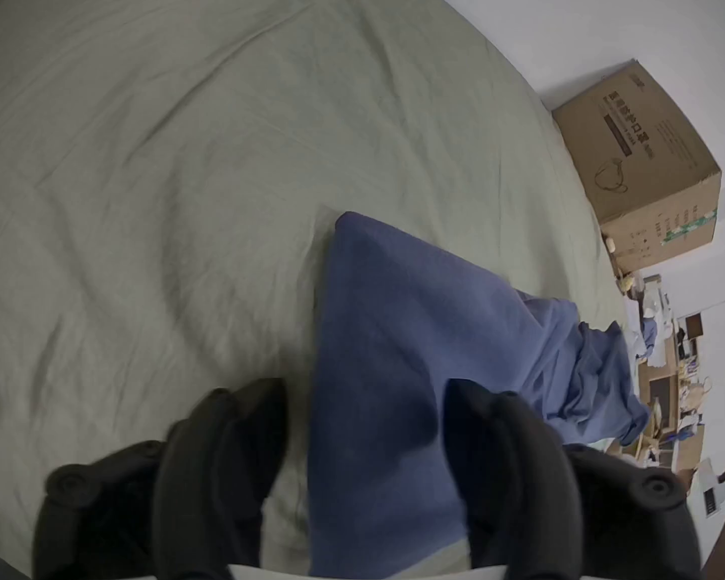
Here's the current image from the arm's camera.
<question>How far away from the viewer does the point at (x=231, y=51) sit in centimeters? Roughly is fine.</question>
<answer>Roughly 12cm.</answer>
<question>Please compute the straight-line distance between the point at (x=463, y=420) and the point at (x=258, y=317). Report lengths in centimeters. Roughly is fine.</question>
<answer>Roughly 8cm.</answer>
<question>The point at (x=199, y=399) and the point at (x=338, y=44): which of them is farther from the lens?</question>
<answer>The point at (x=338, y=44).</answer>
